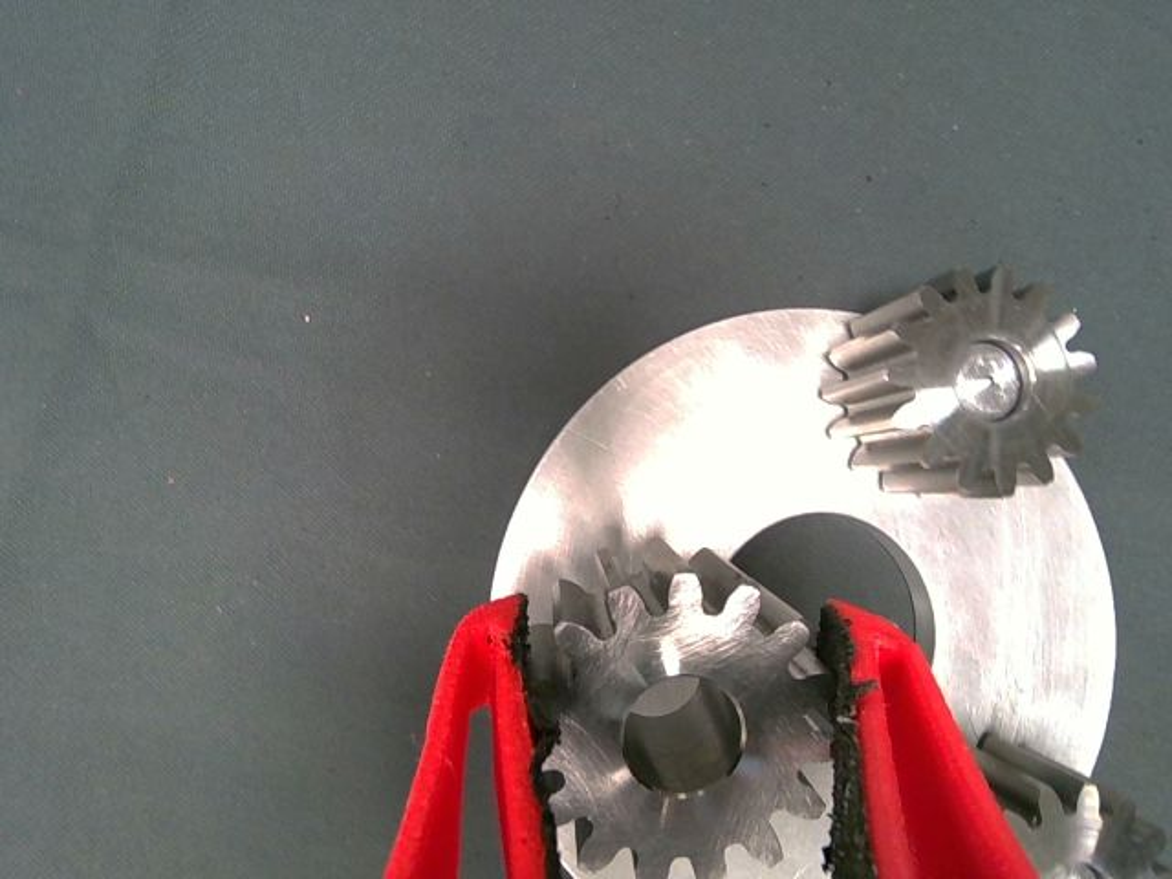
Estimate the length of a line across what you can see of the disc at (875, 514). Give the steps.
Actual span ~ 12.1 cm
Endpoints: (568, 424), (1110, 584)
Apparent span = sqrt((1110 - 568)**2 + (584 - 424)**2) = 565 px
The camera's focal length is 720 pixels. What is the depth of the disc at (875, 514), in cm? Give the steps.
Distance = focal length * actual span / apparent span = 720 * 12.1 / 565 = 15.4 cm
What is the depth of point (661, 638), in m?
0.087
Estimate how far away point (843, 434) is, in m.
0.143
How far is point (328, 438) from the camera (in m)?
0.139
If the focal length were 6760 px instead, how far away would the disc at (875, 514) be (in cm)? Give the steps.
Distance = focal length * actual span / apparent span = 6760 * 12.1 / 565 = 144.8 cm
